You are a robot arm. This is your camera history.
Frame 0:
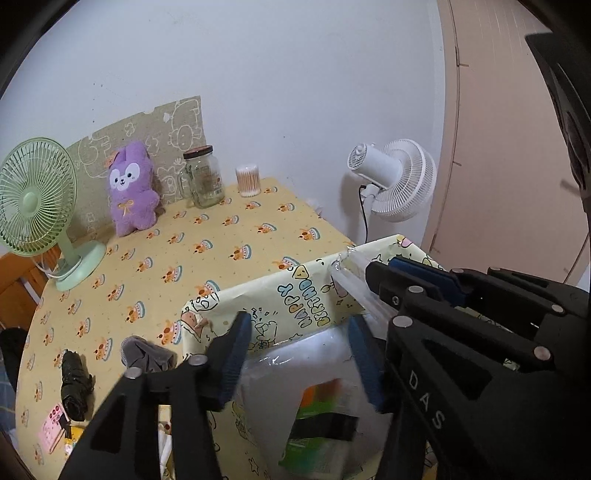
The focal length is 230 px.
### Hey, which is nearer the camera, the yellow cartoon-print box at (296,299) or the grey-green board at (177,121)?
The yellow cartoon-print box is nearer the lens.

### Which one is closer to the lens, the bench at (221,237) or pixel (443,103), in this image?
Closer: the bench at (221,237)

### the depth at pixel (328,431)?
The camera is 10.6 centimetres from pixel (328,431).

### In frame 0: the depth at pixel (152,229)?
About 44.6 centimetres.

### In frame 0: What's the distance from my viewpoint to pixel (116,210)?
I'd say 40.0 centimetres.

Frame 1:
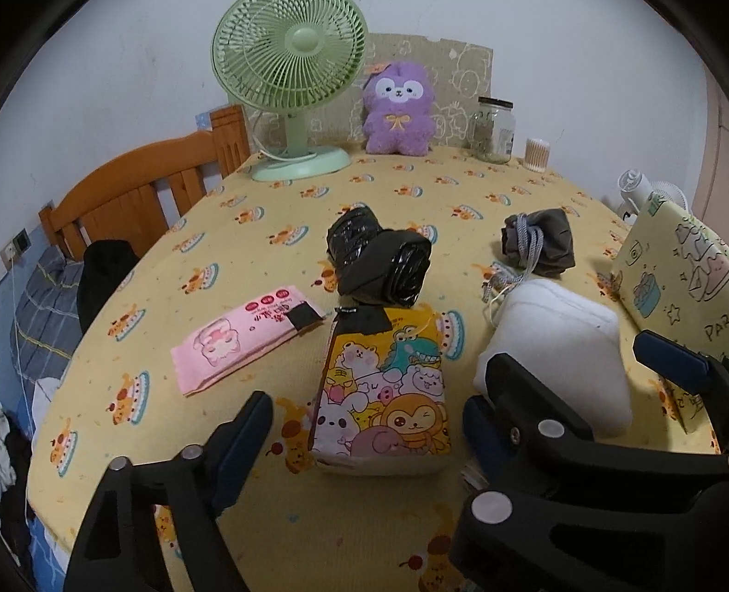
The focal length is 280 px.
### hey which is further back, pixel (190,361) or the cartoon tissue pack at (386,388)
Pixel (190,361) lies farther out.

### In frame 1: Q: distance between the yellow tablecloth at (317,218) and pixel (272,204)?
About 8.2 centimetres.

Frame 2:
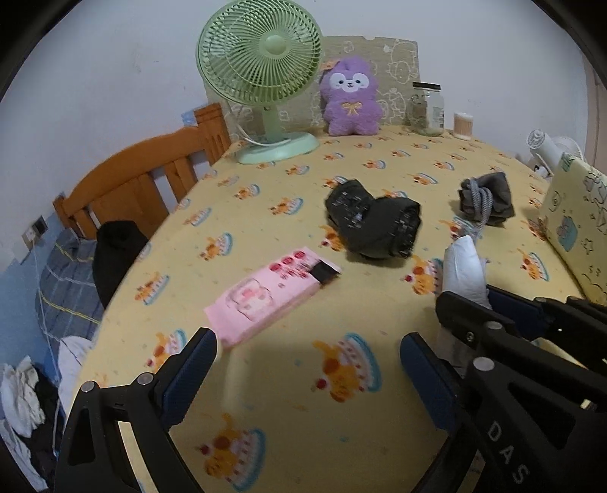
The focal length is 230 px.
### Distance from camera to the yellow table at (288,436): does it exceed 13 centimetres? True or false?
False

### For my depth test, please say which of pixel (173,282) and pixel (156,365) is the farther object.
Probably pixel (173,282).

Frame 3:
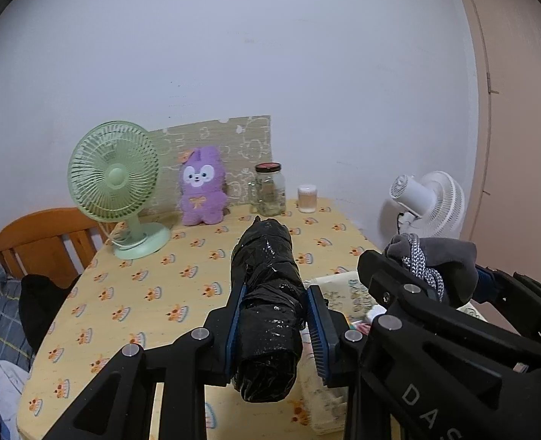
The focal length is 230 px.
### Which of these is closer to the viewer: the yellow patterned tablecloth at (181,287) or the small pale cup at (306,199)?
The closer one is the yellow patterned tablecloth.

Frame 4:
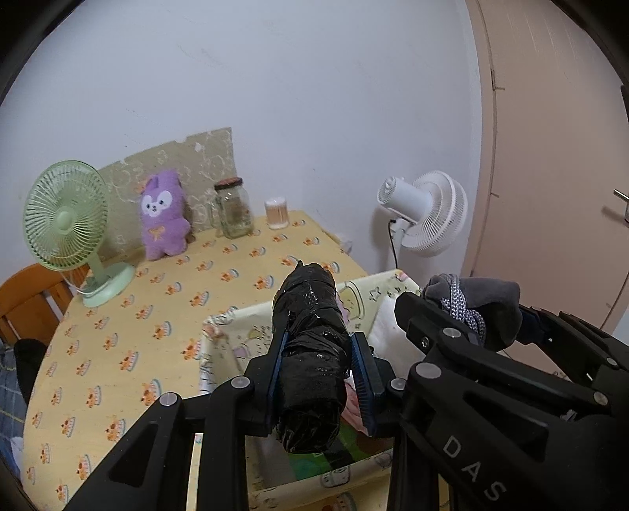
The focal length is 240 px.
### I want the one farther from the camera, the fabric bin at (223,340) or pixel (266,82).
Probably pixel (266,82).

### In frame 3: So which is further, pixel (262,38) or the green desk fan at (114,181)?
That would be pixel (262,38).

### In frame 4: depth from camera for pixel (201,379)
It's 14.0 centimetres away.

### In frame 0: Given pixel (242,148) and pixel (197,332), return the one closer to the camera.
Pixel (197,332).

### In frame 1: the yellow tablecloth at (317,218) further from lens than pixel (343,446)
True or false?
True

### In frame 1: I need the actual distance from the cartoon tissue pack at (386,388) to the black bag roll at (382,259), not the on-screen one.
My estimate is 6.8 centimetres.

